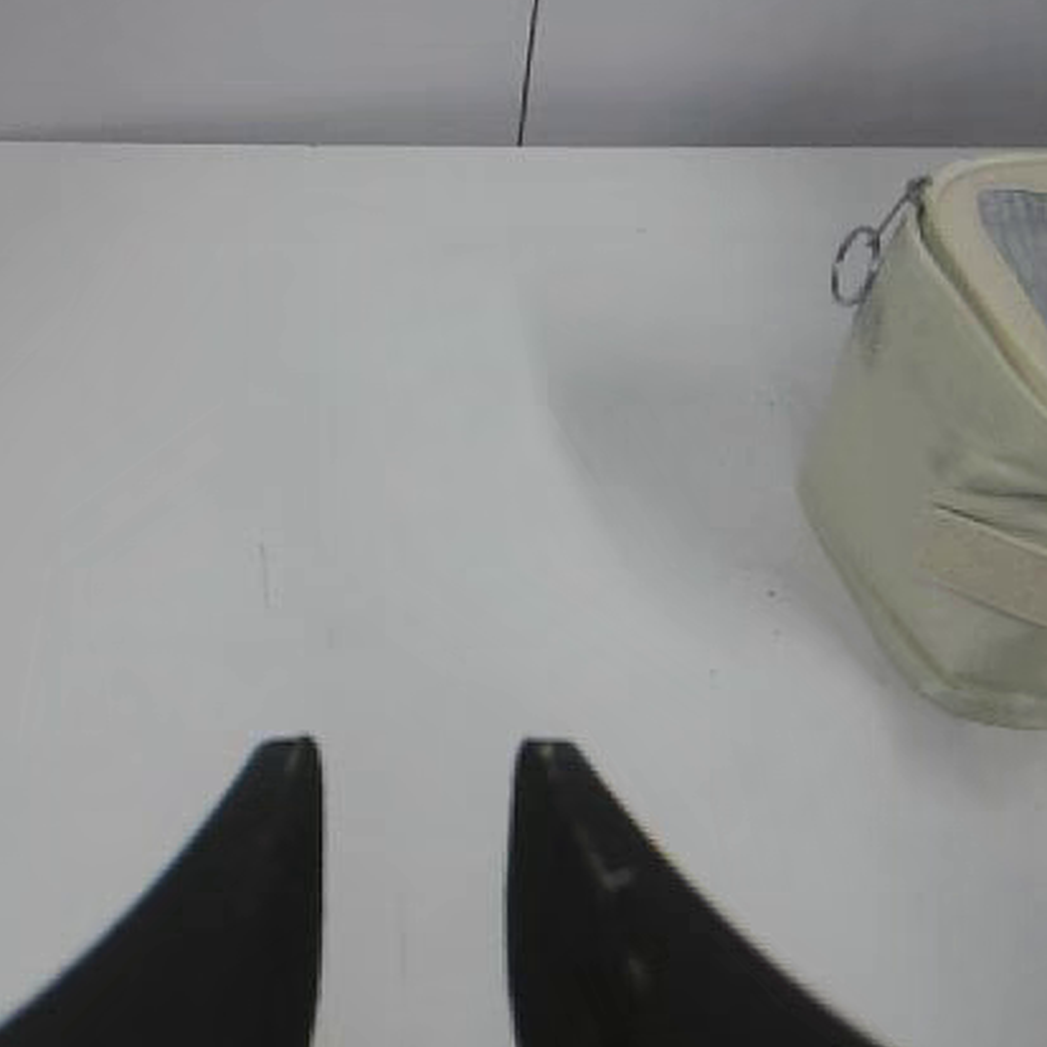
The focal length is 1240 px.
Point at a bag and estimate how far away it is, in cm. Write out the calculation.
Pixel: (995, 553)
Endpoints: (997, 153), (997, 723)
Span in the image = 723 - 153 = 570 px
Physical span ≈ 19.5 cm
Depth = focal length × physical span / span in the image = 1240 × 19.5 / 570 = 42.4 cm
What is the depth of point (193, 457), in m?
0.53
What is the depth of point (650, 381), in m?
0.57
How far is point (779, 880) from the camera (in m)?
0.39
